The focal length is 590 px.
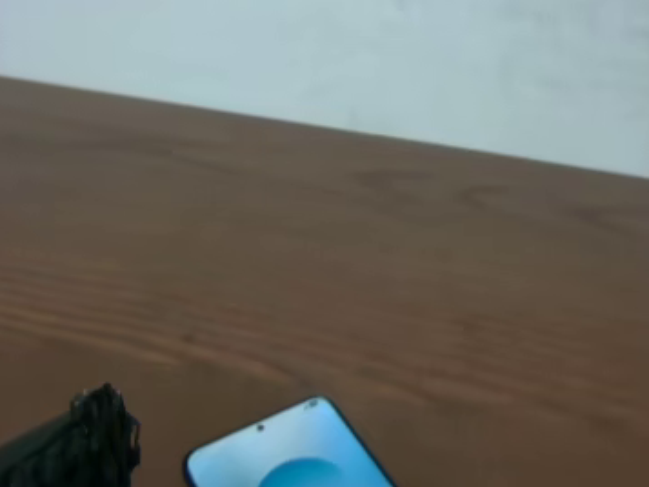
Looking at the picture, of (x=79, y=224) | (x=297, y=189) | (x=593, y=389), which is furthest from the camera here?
(x=297, y=189)

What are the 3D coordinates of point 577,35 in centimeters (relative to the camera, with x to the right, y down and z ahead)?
(23.5, -19.4, 51.9)

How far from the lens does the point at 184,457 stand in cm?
28.1

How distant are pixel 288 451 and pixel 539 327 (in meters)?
0.19

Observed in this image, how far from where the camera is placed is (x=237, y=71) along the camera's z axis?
60.1 centimetres

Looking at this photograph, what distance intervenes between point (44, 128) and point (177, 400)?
14.10 inches

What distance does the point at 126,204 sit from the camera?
46.2cm

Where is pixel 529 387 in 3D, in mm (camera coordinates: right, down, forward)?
(117, 82, 324)

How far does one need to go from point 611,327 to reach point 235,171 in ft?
1.07

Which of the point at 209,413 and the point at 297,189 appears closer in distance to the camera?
the point at 209,413

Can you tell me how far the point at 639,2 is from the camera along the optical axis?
49.4 cm

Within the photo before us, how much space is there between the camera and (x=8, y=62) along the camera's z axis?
0.64 metres

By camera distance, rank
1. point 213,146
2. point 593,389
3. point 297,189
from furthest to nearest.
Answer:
point 213,146, point 297,189, point 593,389

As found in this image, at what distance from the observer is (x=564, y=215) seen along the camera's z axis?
1.627 feet

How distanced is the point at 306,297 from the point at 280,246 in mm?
61

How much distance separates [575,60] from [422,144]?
0.17 metres

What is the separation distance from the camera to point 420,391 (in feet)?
1.05

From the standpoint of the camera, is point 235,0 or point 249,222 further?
point 235,0

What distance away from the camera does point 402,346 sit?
1.143 feet

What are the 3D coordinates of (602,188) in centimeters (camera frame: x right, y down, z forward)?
(27.3, -5.4, 54.8)

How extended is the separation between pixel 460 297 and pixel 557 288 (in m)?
0.08

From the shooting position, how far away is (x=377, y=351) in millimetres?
344

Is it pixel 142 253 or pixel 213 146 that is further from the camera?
pixel 213 146
